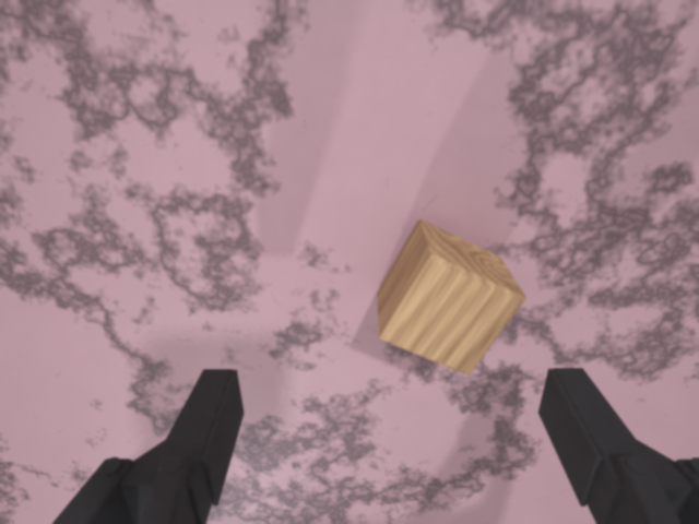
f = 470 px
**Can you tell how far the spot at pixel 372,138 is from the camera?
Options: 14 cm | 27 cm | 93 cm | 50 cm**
14 cm

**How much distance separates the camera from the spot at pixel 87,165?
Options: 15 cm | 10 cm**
15 cm

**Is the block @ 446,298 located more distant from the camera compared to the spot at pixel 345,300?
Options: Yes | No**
No

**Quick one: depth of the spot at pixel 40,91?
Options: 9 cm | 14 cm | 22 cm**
14 cm

